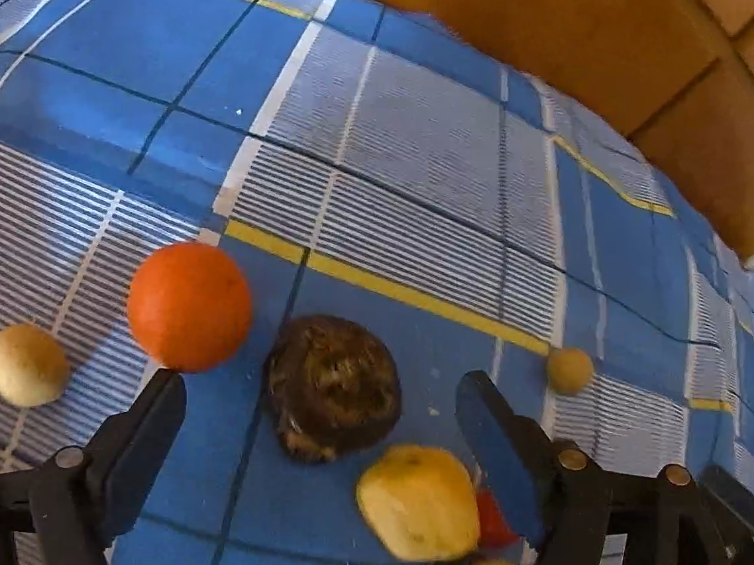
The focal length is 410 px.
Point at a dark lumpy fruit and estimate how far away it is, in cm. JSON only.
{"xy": [328, 369], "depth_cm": 12.1}
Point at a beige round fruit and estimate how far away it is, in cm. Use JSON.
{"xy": [416, 498], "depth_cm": 11.2}
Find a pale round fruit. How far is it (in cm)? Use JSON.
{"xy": [26, 358], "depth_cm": 9.5}
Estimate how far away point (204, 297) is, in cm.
11.0
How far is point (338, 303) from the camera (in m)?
0.157
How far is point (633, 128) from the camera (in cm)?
30.2
